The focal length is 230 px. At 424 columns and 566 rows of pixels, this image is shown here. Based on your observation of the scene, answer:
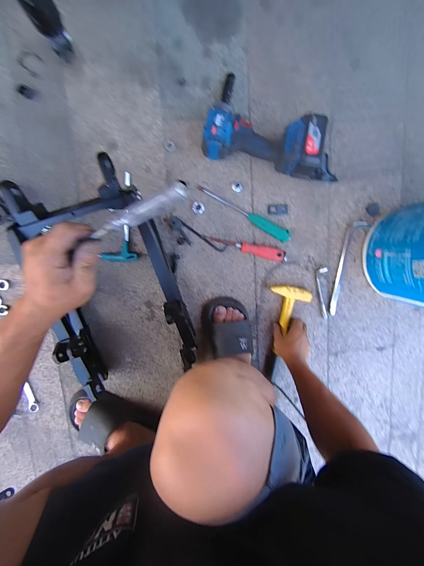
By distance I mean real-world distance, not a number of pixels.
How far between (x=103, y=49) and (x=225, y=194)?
1.261ft

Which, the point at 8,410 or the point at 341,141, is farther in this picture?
the point at 341,141

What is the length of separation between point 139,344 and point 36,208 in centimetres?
35.9

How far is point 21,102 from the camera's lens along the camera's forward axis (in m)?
0.481

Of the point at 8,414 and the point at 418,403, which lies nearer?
the point at 8,414

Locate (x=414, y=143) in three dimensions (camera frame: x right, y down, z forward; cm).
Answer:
(51.1, -35.2, 58.2)

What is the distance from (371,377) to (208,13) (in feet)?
3.229

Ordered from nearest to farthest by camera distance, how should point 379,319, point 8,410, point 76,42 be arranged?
point 8,410 < point 76,42 < point 379,319

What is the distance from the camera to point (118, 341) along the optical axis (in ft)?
1.867

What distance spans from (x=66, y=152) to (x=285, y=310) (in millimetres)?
626

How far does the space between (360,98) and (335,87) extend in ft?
0.218

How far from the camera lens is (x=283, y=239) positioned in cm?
56.9

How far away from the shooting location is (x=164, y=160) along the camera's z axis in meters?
0.531

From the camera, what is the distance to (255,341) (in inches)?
24.04

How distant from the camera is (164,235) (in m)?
0.551

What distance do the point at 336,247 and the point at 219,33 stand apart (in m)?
0.558

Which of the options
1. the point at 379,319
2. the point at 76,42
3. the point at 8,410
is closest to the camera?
the point at 8,410

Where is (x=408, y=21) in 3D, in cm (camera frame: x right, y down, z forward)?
(46.4, -61.4, 54.4)

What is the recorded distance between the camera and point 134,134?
1.691 ft

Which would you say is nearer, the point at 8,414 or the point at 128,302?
the point at 8,414

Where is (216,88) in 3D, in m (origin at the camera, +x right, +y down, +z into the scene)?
(0.010, -0.440, 0.523)

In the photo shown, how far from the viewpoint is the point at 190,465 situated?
18.6 centimetres

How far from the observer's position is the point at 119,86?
495 mm
